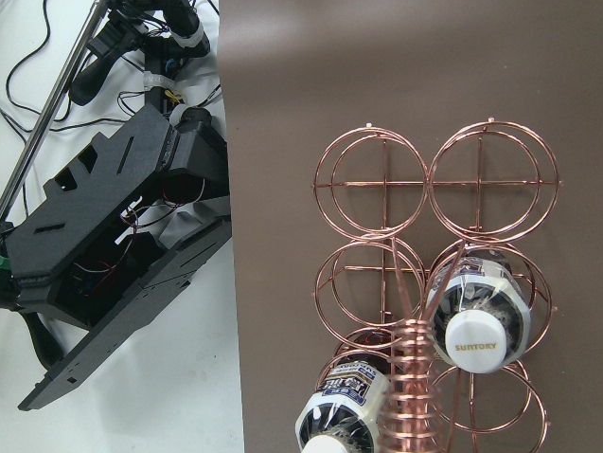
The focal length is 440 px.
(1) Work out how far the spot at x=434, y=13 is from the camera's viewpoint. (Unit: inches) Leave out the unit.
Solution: 16.5
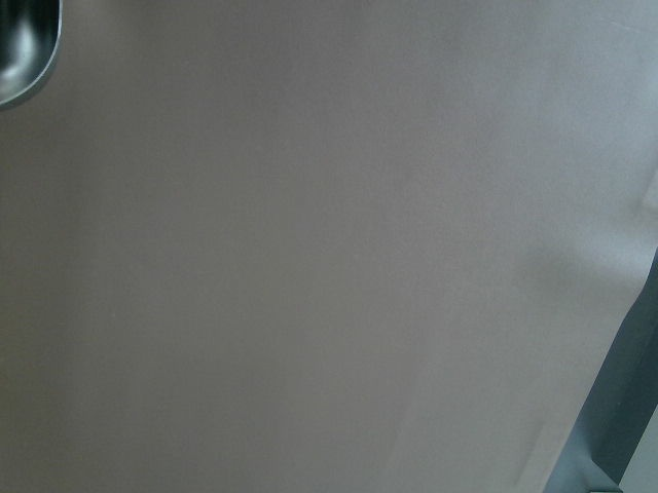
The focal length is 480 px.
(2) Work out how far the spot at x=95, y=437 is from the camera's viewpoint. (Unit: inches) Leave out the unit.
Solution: 14.4
